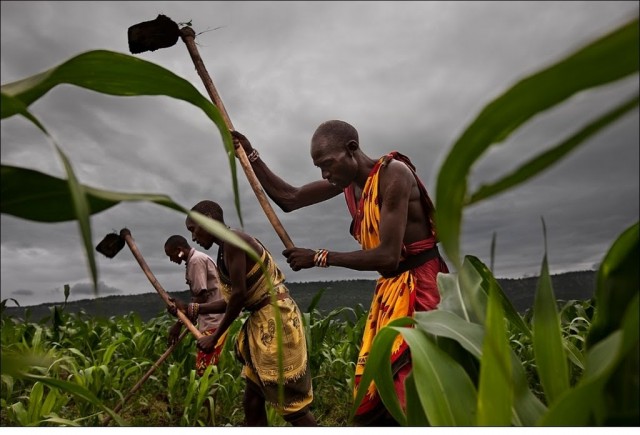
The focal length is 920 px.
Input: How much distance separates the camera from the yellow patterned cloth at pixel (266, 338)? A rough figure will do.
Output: 16ft.
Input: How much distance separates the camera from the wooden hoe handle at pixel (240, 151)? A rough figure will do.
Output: 13ft.
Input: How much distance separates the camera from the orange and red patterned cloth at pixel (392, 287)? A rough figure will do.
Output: 12ft.
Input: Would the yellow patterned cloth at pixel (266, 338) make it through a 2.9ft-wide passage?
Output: Yes.
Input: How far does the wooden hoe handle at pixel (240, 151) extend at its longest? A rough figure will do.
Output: 3ft.
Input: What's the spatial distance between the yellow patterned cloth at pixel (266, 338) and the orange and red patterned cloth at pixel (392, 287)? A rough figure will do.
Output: 4ft.
